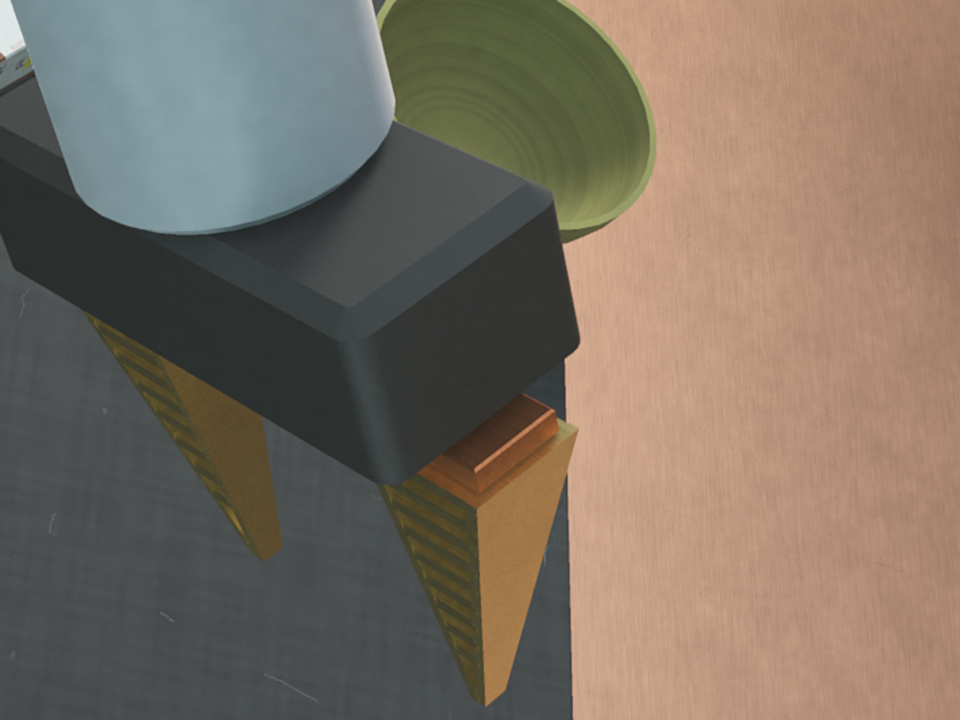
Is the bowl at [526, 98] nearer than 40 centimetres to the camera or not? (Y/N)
N.

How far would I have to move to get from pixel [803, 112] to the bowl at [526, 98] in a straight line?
108.5 centimetres.

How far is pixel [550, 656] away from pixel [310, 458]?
11.3 centimetres.

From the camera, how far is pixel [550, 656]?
87.1 centimetres.

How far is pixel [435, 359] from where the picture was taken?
42.7 centimetres.

